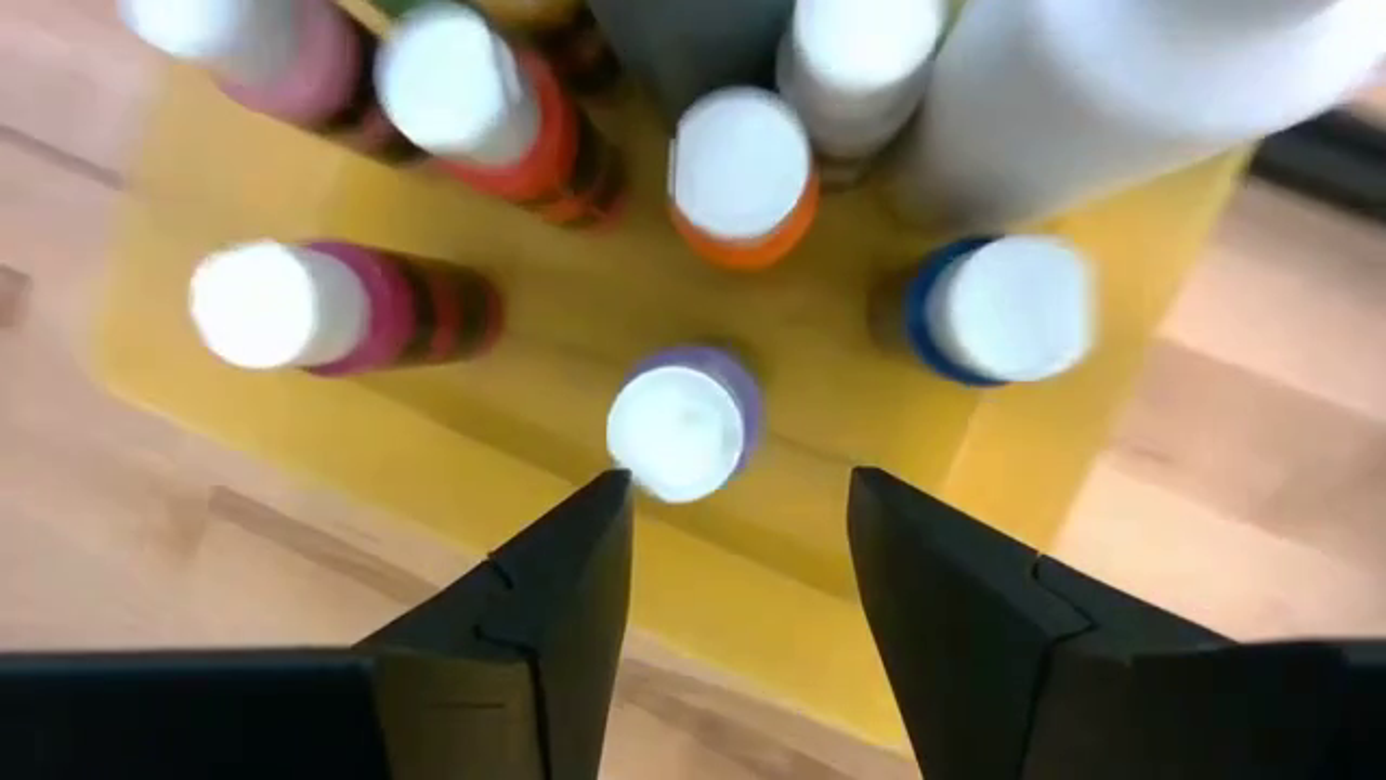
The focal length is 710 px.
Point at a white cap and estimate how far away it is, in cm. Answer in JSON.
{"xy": [282, 304], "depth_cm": 14.7}
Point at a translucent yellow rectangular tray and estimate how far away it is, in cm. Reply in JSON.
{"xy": [460, 445], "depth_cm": 25.0}
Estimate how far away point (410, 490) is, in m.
0.254
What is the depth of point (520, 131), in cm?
15.0
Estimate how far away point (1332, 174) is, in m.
0.197
